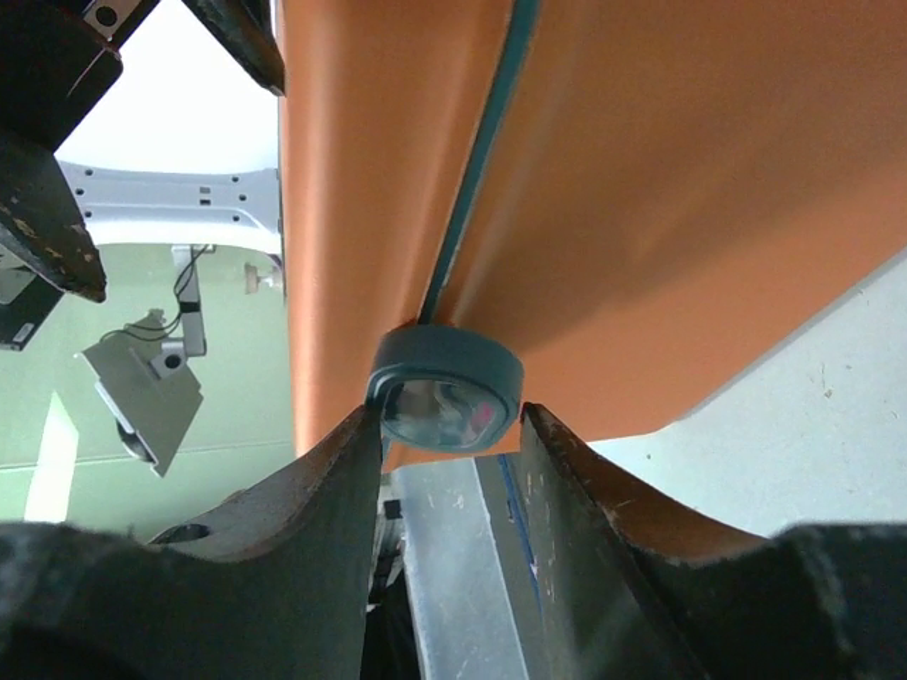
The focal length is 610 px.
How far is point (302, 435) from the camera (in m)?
0.186
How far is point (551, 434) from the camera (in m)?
0.118
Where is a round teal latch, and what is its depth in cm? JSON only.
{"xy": [445, 387], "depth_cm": 13.0}
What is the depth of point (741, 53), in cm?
8.7
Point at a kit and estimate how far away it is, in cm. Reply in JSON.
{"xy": [697, 170], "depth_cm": 10.7}
